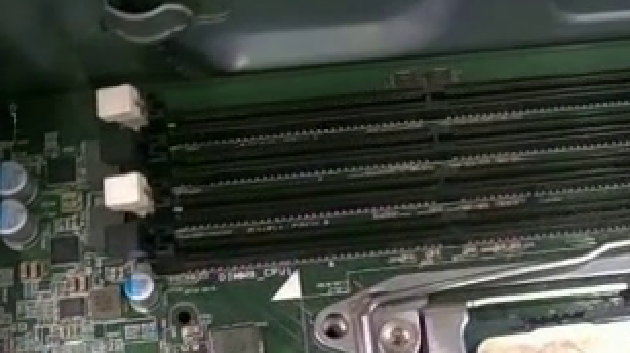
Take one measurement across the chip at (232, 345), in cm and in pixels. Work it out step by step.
Actual size ≈ 1.1 cm
Endpoints: (210, 345), (263, 345)
Size in the image = 263 - 210 = 53 px
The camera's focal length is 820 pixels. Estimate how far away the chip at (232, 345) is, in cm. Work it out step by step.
Distance = focal length · actual size / size in the image = 820 · 1.1 / 53 = 17.0 cm
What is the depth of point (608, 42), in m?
0.194
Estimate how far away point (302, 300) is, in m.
0.179
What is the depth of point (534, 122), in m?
0.187
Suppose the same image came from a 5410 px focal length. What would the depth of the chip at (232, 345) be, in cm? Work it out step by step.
Distance = focal length · actual size / size in the image = 5410 · 1.1 / 53 = 112.3 cm
